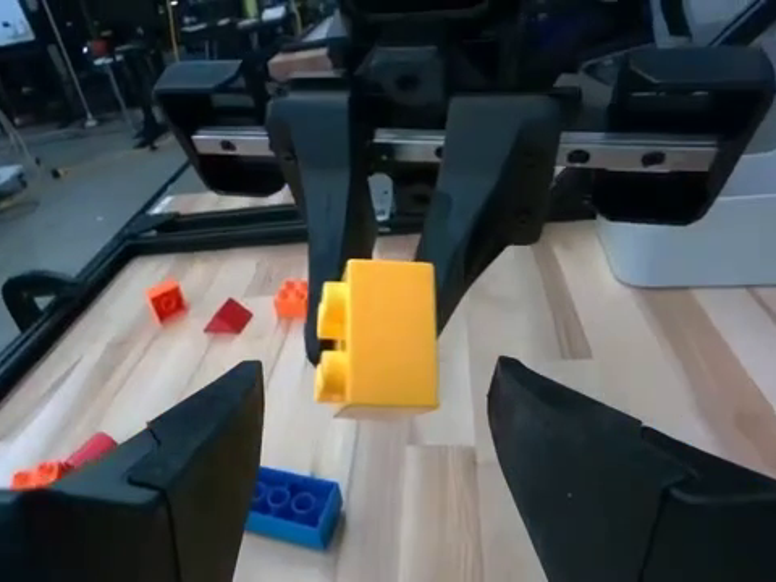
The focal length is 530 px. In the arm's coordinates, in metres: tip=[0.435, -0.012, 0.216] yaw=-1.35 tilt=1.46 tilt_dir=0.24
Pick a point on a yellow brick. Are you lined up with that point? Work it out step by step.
Yellow brick: pixel (380, 333)
Where the gripper would land if it went straight down: (373, 387)
Gap right in the image ≈ 0.003 m
Gap up in the image ≈ 0.005 m
Image right, in the arm's axes = (cos(yaw), sin(yaw)) = (cos(-1.35), sin(-1.35)) = (0.219, -0.976)
Image up, in the arm's axes = (-sin(yaw), cos(yaw)) = (0.976, 0.219)
Move = gap right · image right + gap up · image up = 0.003 · (0.219, -0.976) + 0.005 · (0.976, 0.219) = (0.006, -0.002) m
New position = tip + move = (0.435, -0.012) + (0.006, -0.002) = (0.441, -0.014) m
Distance to move = √(0.006² + (-0.002)²) = 0.006 m
Lined up (within 0.02 m)? 0.006 < 0.02, so yes
